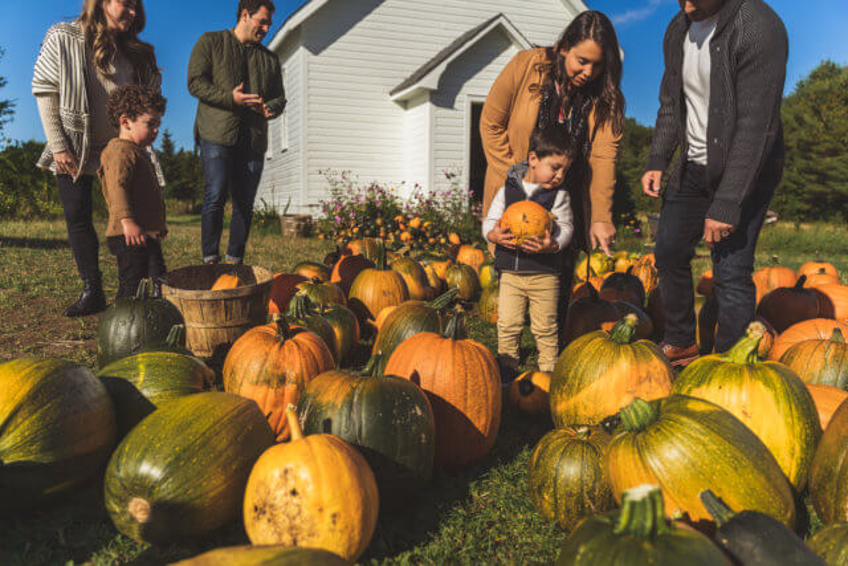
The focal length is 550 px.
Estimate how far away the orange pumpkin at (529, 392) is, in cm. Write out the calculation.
Edge pixels: (529, 370), (529, 413)
Actual size ≈ 24.5 cm
Apparent size = 413 - 370 = 43 px
Distance = focal length * actual size / apparent size = 550 * 24.5 / 43 = 313.4 cm
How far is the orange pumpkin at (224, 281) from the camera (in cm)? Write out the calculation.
Edge pixels: (212, 285), (242, 282)
Actual size ≈ 22.5 cm
Apparent size = sqrt((242 - 212)^2 + (285 - 282)^2) = 30 px
Distance = focal length * actual size / apparent size = 550 * 22.5 / 30 = 412.5 cm
